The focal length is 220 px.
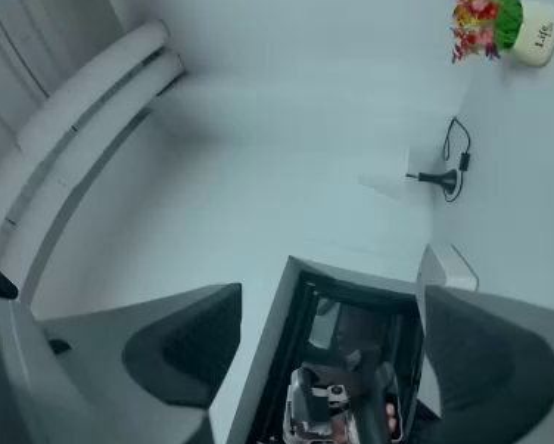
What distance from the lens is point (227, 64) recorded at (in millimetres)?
1046

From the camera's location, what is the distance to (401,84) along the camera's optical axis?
2.300 ft

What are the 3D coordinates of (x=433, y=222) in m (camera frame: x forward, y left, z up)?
(0.811, -0.671, -0.023)

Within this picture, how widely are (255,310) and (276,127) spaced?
2.899 feet

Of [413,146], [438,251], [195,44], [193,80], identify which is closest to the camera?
[438,251]

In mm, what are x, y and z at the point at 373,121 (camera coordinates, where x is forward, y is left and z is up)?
(840, -416, 438)

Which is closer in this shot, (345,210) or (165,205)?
(345,210)

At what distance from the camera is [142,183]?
1507mm

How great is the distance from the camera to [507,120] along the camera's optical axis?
28.8cm

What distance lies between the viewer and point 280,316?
3.402 feet

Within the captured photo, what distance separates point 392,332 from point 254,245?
0.959 m

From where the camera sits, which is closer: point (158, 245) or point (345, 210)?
point (345, 210)

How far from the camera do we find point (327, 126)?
975 millimetres

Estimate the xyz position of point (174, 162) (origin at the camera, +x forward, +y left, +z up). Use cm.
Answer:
(146.2, 70.7, 37.5)

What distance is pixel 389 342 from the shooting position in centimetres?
114.9

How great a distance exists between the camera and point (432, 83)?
0.645 m

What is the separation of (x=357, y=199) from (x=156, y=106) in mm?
1401

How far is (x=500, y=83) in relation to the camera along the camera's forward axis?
0.962ft

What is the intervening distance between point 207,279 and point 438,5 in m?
1.428

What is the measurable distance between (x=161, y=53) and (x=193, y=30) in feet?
1.173

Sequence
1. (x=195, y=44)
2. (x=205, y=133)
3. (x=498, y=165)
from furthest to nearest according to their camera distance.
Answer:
(x=205, y=133) > (x=195, y=44) > (x=498, y=165)

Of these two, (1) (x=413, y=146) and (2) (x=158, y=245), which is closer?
(1) (x=413, y=146)

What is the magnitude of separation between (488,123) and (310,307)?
3.564ft
